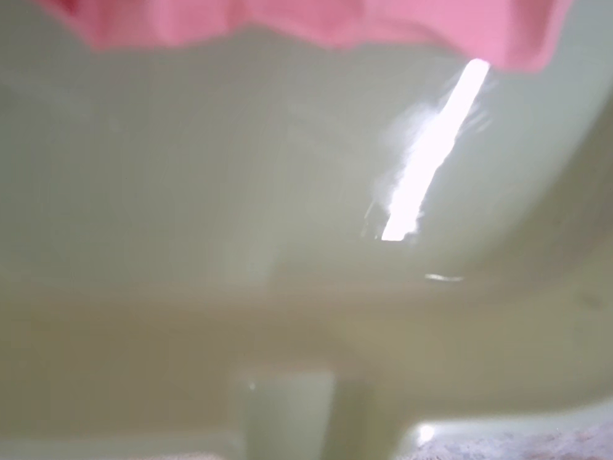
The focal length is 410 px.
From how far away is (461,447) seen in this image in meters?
0.134

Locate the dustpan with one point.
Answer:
[164,208]

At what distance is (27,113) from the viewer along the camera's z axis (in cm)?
7.5

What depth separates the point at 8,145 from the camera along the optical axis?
0.078 meters

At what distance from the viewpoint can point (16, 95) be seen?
0.074 m
